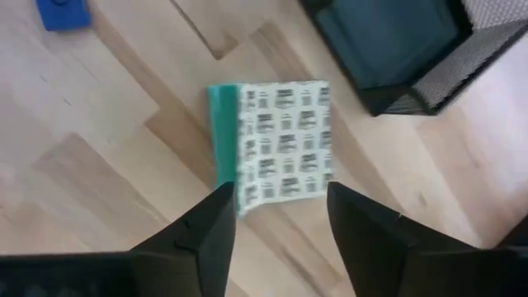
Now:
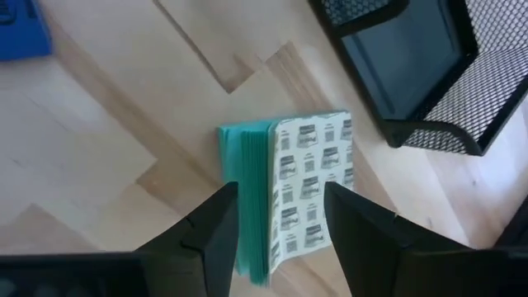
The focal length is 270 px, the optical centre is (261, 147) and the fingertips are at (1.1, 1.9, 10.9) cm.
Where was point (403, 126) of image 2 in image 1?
[385, 98]
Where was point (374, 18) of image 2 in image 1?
out of view
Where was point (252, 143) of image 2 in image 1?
[234, 100]
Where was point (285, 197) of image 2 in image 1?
[263, 148]
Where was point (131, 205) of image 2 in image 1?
[139, 141]
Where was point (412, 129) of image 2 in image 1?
[394, 100]
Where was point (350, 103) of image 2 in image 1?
[331, 75]
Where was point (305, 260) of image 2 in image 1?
[283, 208]
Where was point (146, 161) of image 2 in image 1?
[151, 108]
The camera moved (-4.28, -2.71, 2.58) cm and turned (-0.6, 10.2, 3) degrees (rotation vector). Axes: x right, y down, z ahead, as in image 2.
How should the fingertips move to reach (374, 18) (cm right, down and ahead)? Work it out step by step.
Same point in image 1: out of view, so can't triangulate
Estimated depth ≈ 13.4 cm
Right of the camera = (x - centre x) × depth / focal length = (374 - 261) × 13.4 / 270 = 5.6 cm
Down from the camera = (y - centre y) × depth / focal length = (18 - 147) × 13.4 / 270 = -6.4 cm
From the fingertips = (right, down, depth) - fingertips = (5.6, -6.4, 13.4) - (1.1, 1.9, 10.9) = (4.5, -8.3, 2.5) cm
Is that point where the fingertips would close? no
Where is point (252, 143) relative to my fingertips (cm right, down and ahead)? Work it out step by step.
Same point in image 1: (234, 100)
Lens distortion: small
Without the rotation = (234, 100) rotated by (0.6, -10.2, -3) degrees = (181, 98)
Disparity in x = 181 - 252 = -71 px
Pixels from centre = 181 - 261 = -80 px
Depth = (focal length × move right - pixels from centre × move ahead) / disparity = (270 × (-4.28) - (-80) × 2.58) / (-71) = (-1155.6 - (-206.4)) / (-71) = -949.2 / (-71) = 13.4 cm
Right of the camera = (x - centre x) × depth / focal length = (252 - 261) × 13.4 / 270 = -0.4 cm
Down from the camera = (y - centre y) × depth / focal length = (143 - 147) × 13.4 / 270 = -0.2 cm
From the fingertips = (right, down, depth) - fingertips = (-0.4, -0.2, 13.4) - (1.1, 1.9, 10.9) = (-1.5, -2.1, 2.5) cm
Is that point where the fingertips would close? no
